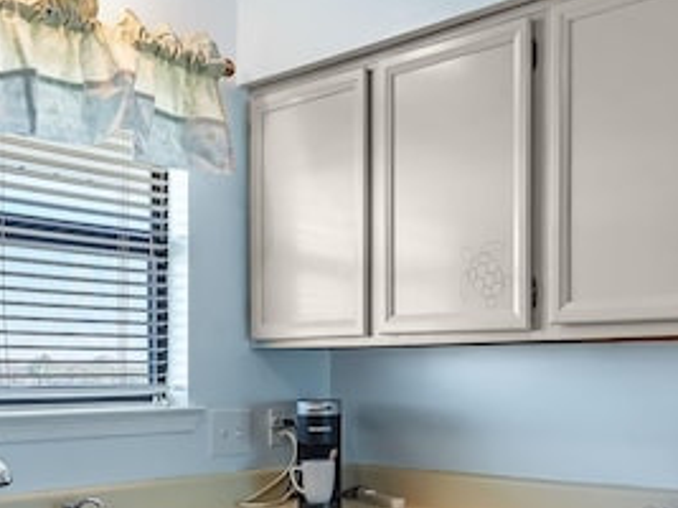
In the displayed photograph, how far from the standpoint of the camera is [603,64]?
2009mm

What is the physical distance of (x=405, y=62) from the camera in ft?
8.05

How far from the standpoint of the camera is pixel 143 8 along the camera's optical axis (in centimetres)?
277

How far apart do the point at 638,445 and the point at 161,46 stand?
1.60 m

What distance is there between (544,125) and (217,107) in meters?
1.02

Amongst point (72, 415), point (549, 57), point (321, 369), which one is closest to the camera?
point (549, 57)

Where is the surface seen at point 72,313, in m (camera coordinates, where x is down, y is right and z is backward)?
(0.16, -0.67, -2.63)

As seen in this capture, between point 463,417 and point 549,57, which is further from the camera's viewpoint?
point 463,417

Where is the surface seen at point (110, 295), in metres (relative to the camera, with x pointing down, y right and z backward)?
(0.12, -0.60, -2.72)

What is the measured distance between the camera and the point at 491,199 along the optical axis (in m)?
2.21

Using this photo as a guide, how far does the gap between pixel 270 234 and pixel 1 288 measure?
0.72 metres

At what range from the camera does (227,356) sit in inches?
113

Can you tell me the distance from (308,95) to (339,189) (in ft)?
0.97

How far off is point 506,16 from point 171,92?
948 millimetres

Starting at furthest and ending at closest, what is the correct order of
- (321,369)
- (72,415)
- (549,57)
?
(321,369), (72,415), (549,57)

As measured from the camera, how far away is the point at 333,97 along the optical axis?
2656mm

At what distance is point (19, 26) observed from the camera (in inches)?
95.3

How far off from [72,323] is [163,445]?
400 mm

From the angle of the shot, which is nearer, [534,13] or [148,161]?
[534,13]

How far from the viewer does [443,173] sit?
7.66 feet

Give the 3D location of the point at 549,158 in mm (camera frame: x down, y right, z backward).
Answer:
(-212, 467, -2090)

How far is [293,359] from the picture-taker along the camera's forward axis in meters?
3.00

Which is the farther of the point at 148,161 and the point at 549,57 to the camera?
the point at 148,161
